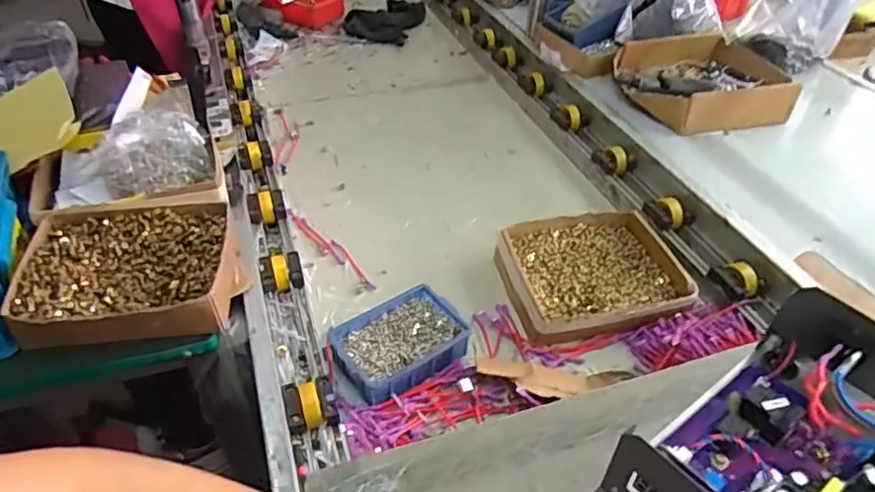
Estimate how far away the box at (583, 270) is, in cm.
79.6
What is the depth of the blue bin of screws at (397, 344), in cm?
70.0
